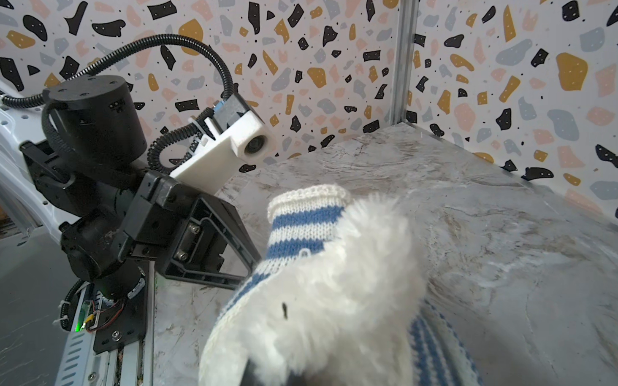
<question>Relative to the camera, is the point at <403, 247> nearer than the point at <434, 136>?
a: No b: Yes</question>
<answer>b</answer>
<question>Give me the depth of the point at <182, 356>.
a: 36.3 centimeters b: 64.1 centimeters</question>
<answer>a</answer>
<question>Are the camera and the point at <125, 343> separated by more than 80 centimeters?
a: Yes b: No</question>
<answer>b</answer>
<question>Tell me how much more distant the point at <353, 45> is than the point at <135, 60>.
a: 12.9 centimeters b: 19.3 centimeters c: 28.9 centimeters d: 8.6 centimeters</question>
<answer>b</answer>
